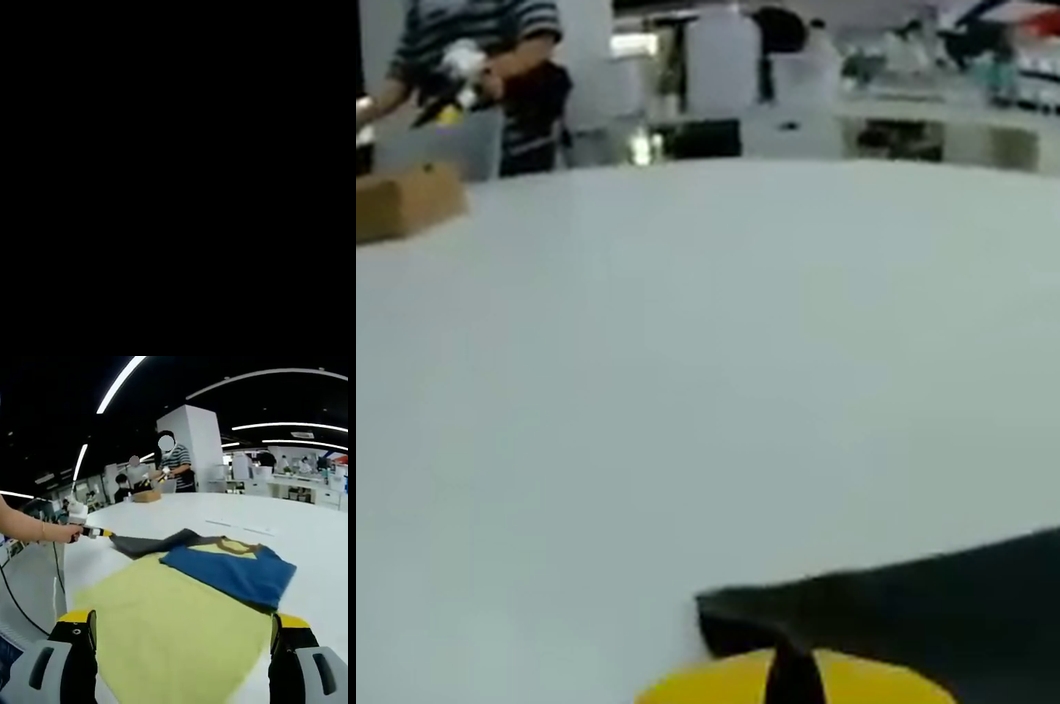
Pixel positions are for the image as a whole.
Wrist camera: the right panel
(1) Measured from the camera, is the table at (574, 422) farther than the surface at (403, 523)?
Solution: Yes
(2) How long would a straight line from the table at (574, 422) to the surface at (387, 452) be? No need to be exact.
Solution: Roughly 12 centimetres in a straight line.
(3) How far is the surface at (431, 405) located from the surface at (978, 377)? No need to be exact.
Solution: Straight line: 33 centimetres.
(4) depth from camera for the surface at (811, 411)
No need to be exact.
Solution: I'd estimate 29 centimetres.
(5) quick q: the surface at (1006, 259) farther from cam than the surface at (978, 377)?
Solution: Yes
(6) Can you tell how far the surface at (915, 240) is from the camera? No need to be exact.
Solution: Depth: 53 centimetres.
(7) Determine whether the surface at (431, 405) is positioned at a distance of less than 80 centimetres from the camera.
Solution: Yes
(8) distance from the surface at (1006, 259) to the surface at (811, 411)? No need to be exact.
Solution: I get 30 centimetres.
